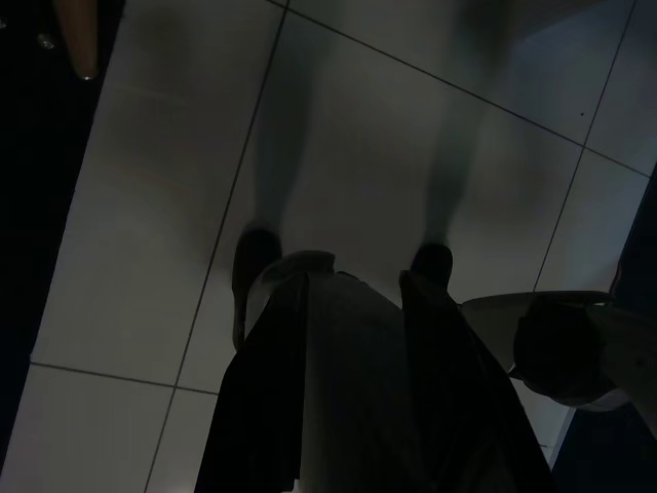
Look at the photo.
### Could you estimate how far the surface at column 449, row 102 is from the camera? Answer in centimeters. Tell me briefly.
About 63.2 cm from the camera.

### how far is the tiled floor at pixel column 155, row 206 from the surface at column 76, row 174 in real life
Answer in centimeters. Tell me briefly. Don't guess: give null if it isn't shown.
About 10.0 cm, straight-line.

### How far from the camera would you say the surface at column 108, row 39 is? Answer in centimeters. Tell me briefly.
Somewhere near 49.8 cm.

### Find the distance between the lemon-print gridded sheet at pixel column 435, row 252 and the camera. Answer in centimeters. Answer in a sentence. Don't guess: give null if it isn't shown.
null

